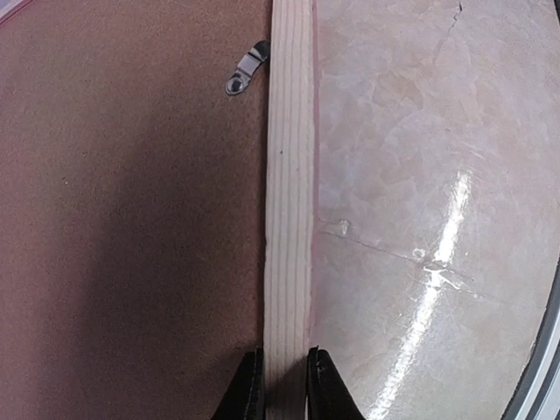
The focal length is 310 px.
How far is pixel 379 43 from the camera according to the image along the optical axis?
0.544 feet

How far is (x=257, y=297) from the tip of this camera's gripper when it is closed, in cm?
4.0

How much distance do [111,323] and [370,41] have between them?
8.64 inches

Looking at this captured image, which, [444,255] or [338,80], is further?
[338,80]

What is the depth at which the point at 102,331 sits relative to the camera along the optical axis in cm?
13.7

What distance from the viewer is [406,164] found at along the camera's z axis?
0.15 m

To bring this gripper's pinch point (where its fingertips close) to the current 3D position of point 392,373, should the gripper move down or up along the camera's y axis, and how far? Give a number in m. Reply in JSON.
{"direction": "down", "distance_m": 0.032}

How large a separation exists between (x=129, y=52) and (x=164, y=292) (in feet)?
0.45

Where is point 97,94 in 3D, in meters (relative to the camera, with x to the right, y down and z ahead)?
(-0.107, -0.068, 0.150)

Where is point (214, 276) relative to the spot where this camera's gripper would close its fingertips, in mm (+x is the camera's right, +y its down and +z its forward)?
(-31, -22, 39)

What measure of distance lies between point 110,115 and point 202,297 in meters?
0.11

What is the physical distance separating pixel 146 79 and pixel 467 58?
0.640 ft

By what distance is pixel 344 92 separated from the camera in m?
0.16

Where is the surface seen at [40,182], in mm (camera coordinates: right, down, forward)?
(-148, -17, 150)

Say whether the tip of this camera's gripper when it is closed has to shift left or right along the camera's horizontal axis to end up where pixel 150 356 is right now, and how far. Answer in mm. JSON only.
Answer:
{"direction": "left", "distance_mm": 66}

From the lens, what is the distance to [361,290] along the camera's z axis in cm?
14.5

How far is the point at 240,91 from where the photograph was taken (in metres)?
0.14

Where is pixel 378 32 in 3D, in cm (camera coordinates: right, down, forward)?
(6.2, -11.3, 16.7)

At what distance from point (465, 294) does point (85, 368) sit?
21.1 centimetres

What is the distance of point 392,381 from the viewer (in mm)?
134

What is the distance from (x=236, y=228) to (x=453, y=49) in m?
0.17

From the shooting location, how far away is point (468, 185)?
145mm

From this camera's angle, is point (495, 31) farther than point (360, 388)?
Yes

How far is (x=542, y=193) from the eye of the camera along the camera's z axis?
0.448ft
